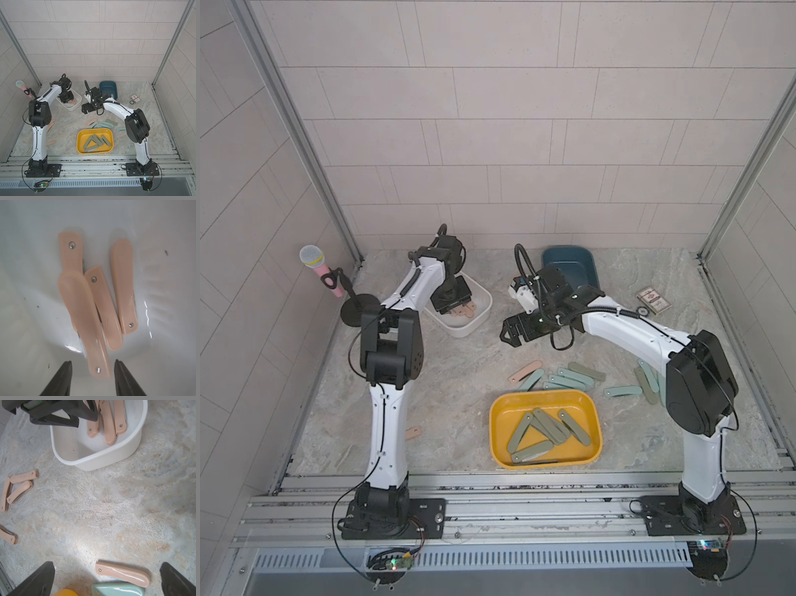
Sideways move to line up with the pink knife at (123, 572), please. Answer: Right by 3.1 centimeters
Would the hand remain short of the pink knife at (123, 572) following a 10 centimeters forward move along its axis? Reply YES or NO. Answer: NO
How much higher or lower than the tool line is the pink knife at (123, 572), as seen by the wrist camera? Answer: Down by 10.6 centimeters
